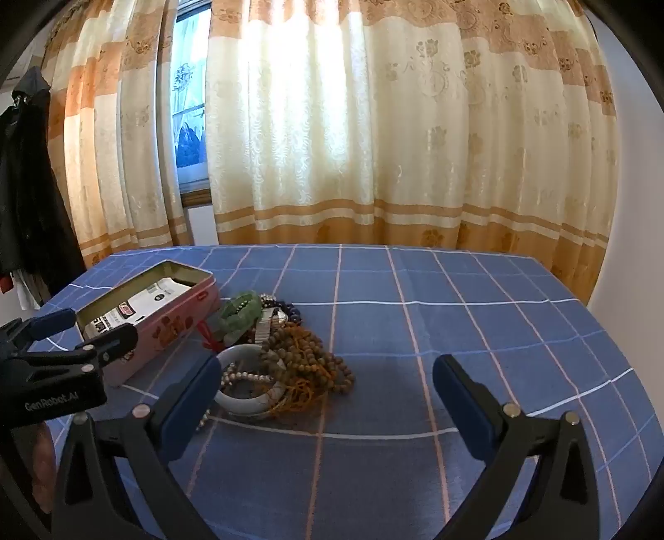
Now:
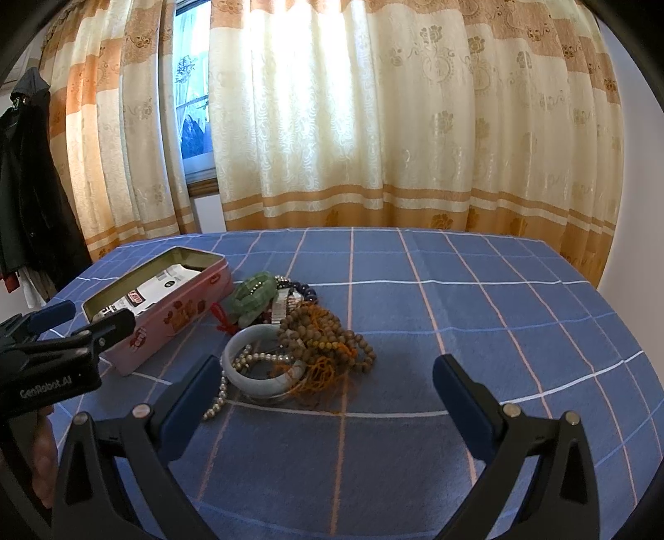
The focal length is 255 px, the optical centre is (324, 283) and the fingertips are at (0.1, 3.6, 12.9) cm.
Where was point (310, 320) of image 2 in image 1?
[292, 341]
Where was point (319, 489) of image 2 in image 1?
[294, 504]
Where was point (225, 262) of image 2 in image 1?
[213, 279]
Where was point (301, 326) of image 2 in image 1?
[282, 349]
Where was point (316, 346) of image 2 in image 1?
[295, 368]
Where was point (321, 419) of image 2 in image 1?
[298, 438]
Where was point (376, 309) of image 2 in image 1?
[358, 330]
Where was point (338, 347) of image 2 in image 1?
[317, 370]
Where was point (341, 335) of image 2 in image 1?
[321, 357]
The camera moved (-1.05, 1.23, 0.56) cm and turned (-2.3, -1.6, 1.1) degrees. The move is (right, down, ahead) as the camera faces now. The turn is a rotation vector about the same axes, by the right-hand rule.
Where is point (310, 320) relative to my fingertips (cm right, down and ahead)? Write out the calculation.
Match in image 1: (292, 341)
Lens distortion: too large to triangulate
Estimated depth ≈ 23.9 cm
Right of the camera = (x - centre x) · depth / focal length = (310 - 324) · 23.9 / 255 = -1.3 cm
Down from the camera = (y - centre y) · depth / focal length = (320 - 283) · 23.9 / 255 = 3.5 cm
From the fingertips = (right, down, depth) - fingertips = (-1.3, 3.5, 23.9) - (0.1, 3.6, 12.9) = (-1.4, -0.1, 11.0) cm
Would closing now pinch that exact spot? no
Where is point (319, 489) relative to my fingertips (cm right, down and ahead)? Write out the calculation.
Match in image 1: (294, 504)
Lens distortion: too large to triangulate
Estimated depth ≈ 12.1 cm
Right of the camera ≈ -0.3 cm
Down from the camera ≈ 12.9 cm
From the fingertips = (right, down, depth) - fingertips = (-0.3, 12.9, 12.1) - (0.1, 3.6, 12.9) = (-0.4, 9.3, -0.8) cm
Would closing now pinch that exact spot? no
